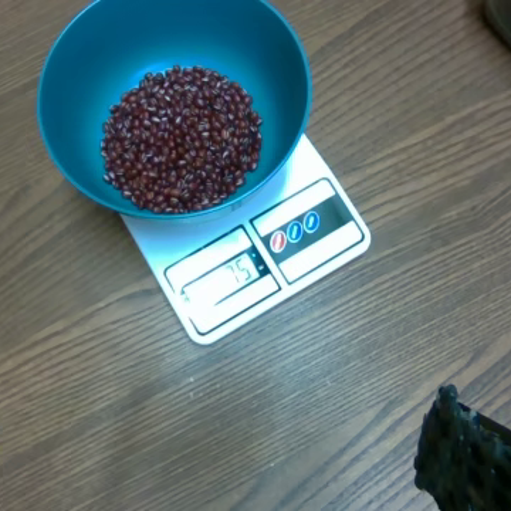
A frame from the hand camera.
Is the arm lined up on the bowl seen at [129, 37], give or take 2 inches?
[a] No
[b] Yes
a
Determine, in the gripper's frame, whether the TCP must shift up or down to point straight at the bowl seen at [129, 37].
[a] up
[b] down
a
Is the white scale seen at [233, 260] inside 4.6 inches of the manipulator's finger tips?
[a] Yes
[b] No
b
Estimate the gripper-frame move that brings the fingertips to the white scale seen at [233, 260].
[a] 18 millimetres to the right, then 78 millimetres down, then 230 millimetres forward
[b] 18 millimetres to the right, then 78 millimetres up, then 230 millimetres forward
a
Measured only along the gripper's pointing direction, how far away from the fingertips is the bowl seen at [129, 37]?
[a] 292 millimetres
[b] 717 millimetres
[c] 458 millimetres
a
